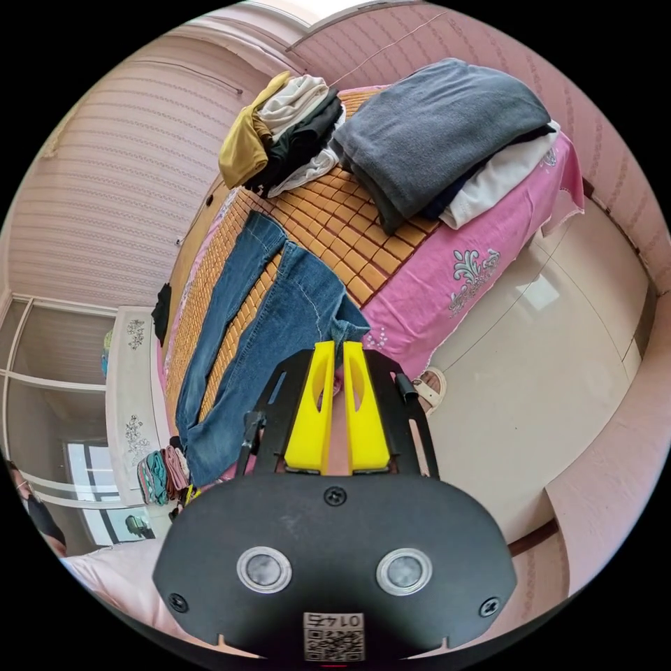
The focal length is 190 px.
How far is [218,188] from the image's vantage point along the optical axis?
87.3 centimetres

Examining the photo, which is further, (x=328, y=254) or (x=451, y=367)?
(x=451, y=367)

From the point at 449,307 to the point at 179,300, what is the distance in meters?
1.36

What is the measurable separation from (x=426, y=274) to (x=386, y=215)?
0.267 feet

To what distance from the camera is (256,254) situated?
15.74 inches

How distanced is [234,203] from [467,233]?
810 millimetres

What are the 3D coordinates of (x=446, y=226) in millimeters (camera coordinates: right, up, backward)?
(125, 130, -179)

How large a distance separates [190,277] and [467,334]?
1.29 m

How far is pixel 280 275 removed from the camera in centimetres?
31.2

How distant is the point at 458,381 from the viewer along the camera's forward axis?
0.56 metres

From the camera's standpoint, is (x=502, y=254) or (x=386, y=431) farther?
(x=502, y=254)

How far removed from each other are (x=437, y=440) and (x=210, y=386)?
0.77 meters

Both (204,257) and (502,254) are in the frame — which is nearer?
(502,254)

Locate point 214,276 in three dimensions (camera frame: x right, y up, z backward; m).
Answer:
(-0.416, 0.222, -0.575)

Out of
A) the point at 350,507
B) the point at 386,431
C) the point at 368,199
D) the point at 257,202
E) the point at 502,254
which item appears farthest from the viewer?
the point at 257,202

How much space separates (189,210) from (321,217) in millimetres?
1750

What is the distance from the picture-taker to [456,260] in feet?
0.62

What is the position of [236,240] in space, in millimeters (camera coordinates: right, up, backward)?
(-289, 293, -481)

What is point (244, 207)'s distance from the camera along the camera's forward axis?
0.52 meters

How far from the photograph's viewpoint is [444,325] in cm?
25.0

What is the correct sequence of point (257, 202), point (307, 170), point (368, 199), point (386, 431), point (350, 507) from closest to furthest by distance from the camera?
point (350, 507), point (386, 431), point (368, 199), point (307, 170), point (257, 202)

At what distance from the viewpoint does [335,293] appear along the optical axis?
24.8 cm

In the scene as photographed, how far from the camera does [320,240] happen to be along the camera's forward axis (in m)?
0.29
